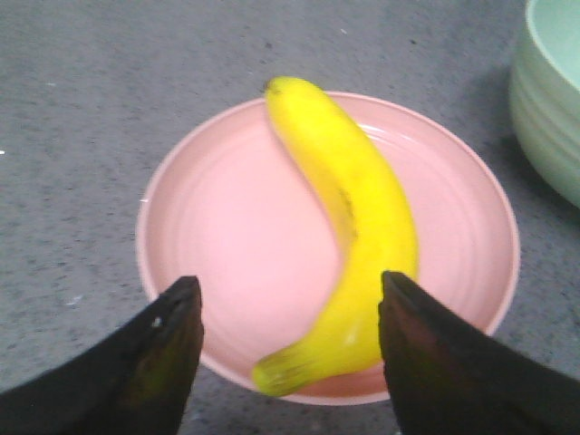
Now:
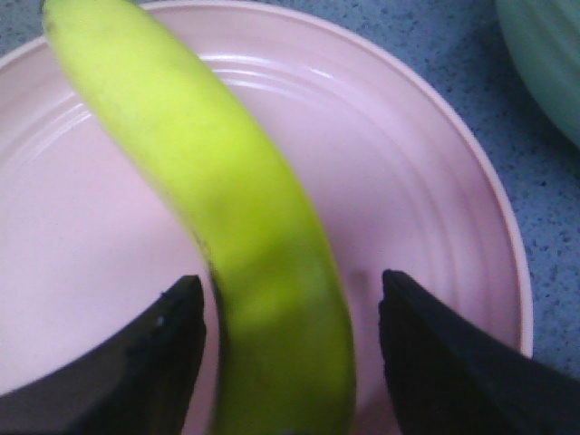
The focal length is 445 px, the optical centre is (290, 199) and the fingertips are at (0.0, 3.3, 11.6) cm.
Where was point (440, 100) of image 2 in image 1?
[485, 165]
